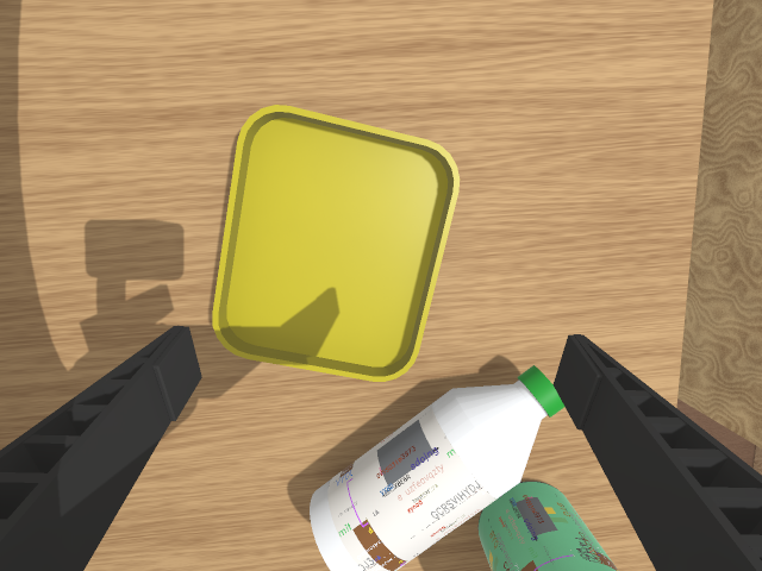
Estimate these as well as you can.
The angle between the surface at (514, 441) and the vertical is 58 deg.
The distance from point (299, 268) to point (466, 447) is 147 millimetres.
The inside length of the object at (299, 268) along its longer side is 146 millimetres.
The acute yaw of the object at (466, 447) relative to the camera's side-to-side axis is 38 deg.
